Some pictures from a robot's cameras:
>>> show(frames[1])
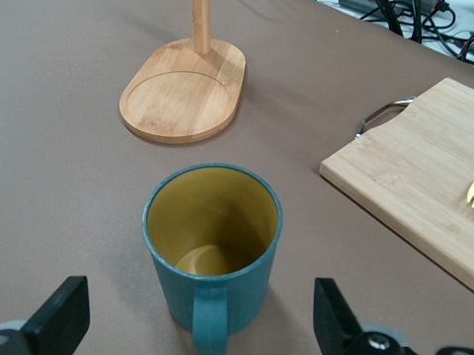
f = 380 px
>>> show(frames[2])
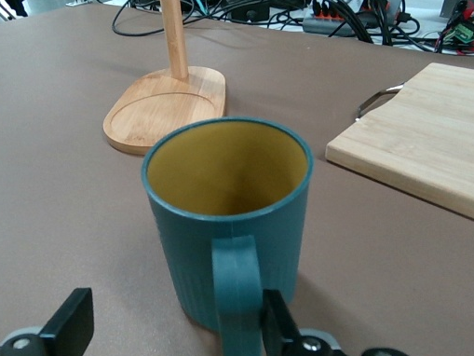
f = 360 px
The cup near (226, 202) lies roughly 93 millimeters from the fingertips.
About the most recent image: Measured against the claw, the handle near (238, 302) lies right.
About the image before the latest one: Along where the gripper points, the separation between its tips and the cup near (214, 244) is 153 millimeters.
